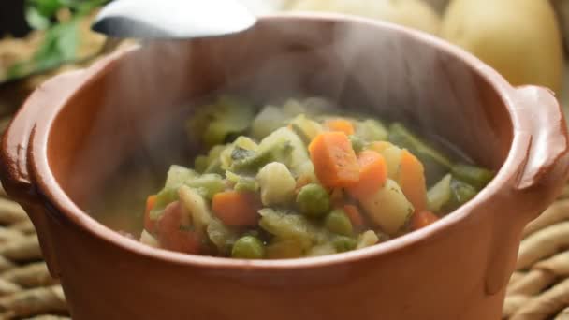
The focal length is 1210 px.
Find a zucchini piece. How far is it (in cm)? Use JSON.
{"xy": [221, 120], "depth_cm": 37.8}
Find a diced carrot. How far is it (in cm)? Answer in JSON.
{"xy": [413, 181], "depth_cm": 32.8}
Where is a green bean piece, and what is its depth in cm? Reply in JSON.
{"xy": [421, 152], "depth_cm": 36.1}
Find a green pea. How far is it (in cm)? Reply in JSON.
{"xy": [313, 200], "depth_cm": 30.4}
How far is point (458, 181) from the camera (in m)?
0.351
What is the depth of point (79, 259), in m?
0.296
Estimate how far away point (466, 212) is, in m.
0.285
